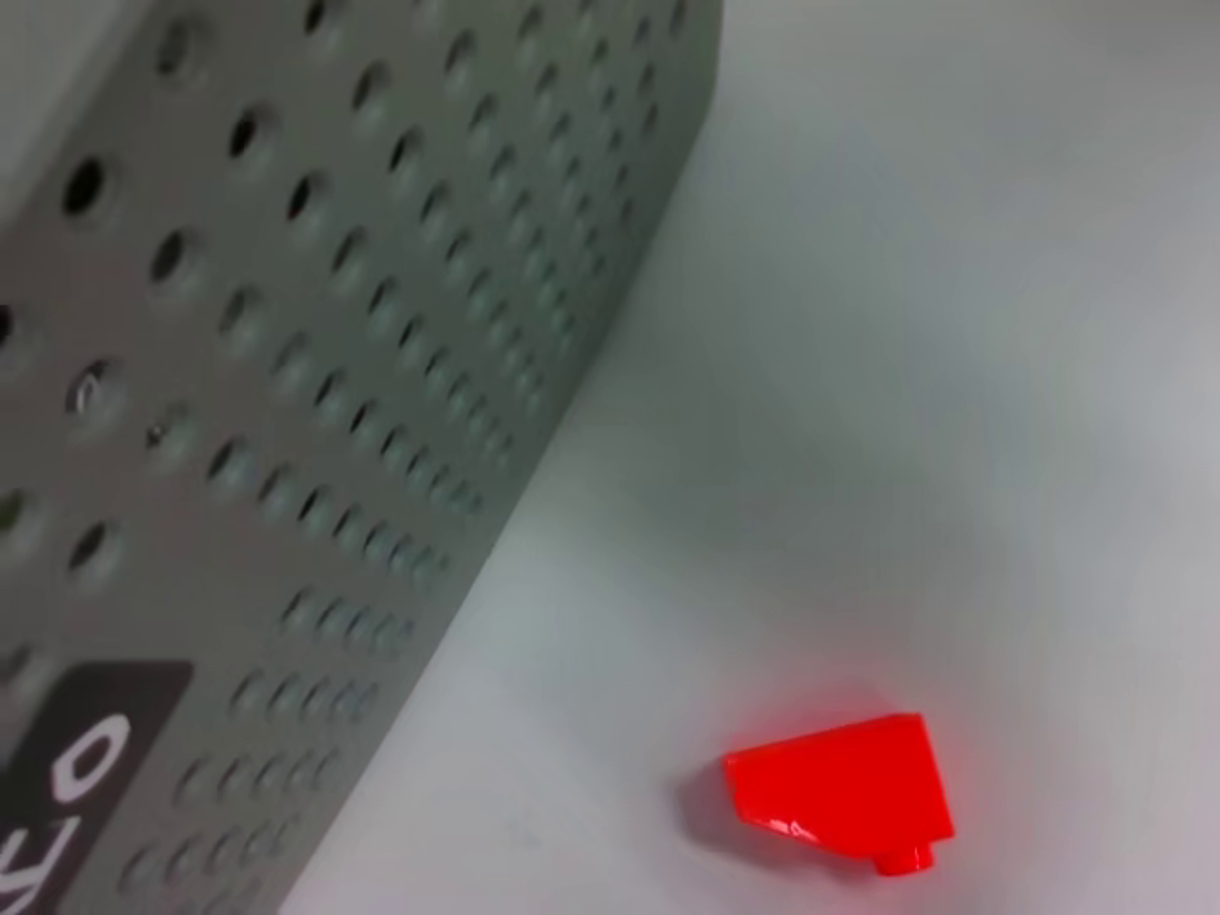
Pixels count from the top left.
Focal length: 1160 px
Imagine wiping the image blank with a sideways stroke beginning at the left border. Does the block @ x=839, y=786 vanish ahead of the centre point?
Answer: no
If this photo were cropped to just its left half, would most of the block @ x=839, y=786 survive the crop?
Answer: no
